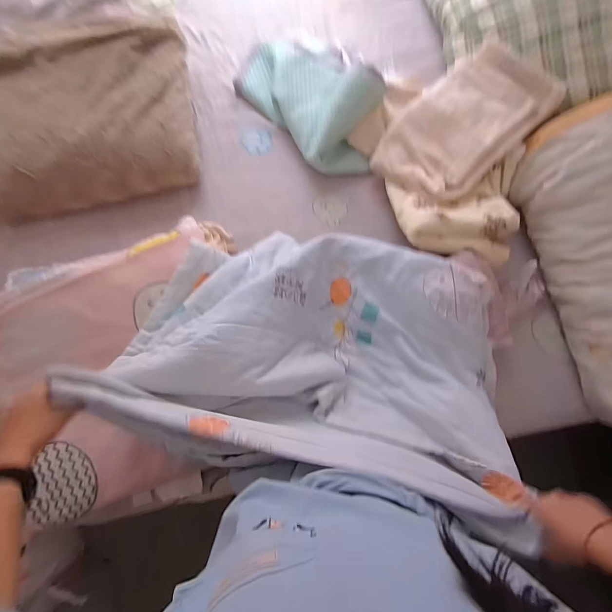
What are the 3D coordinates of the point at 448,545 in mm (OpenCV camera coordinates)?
(103, 172, 252)

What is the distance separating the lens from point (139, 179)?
0.956 m

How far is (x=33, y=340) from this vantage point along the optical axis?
0.787 meters

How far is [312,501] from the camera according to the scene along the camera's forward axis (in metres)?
0.408

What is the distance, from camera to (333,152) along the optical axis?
102.7cm

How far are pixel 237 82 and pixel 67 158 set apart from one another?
549mm

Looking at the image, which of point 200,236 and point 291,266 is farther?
point 200,236

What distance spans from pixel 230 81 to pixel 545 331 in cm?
121.3

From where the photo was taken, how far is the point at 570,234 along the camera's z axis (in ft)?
2.949

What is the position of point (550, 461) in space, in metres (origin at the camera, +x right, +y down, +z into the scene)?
(0.825, 0.524, 1.180)

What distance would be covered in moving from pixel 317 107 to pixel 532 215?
0.680m

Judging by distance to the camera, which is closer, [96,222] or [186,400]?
[186,400]

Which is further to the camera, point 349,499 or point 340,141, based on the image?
point 340,141

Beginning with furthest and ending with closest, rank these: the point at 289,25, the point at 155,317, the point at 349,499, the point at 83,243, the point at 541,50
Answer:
the point at 289,25, the point at 83,243, the point at 541,50, the point at 155,317, the point at 349,499

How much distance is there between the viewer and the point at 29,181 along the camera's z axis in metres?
0.929

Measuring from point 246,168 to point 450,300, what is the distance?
2.217 ft

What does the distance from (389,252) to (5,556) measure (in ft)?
2.629

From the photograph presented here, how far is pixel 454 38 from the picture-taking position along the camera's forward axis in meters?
1.037

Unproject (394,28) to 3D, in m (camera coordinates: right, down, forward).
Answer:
(0.299, -0.934, 1.174)

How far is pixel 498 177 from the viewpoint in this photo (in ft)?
3.088

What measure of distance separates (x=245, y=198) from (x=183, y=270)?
0.358 meters

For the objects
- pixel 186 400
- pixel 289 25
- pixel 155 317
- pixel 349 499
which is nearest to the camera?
pixel 349 499

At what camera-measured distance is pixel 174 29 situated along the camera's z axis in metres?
1.022
